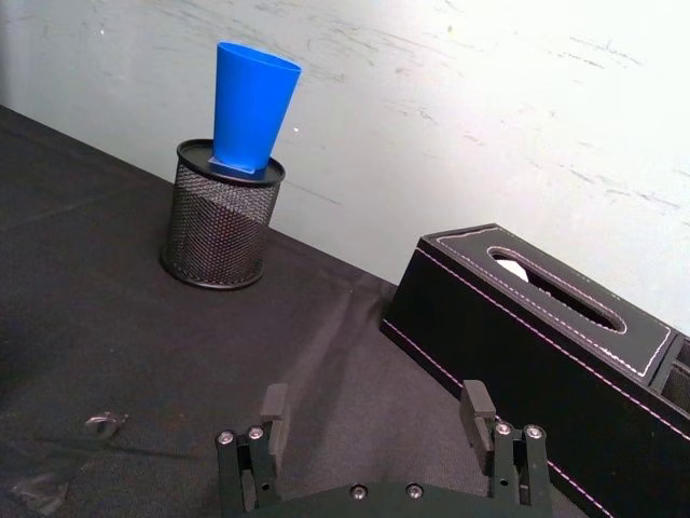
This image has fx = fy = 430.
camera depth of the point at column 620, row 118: 53 cm
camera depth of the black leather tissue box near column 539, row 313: 28 cm
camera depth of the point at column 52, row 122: 87 cm
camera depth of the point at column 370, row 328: 37 cm
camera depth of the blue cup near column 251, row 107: 30 cm
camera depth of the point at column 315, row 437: 26 cm
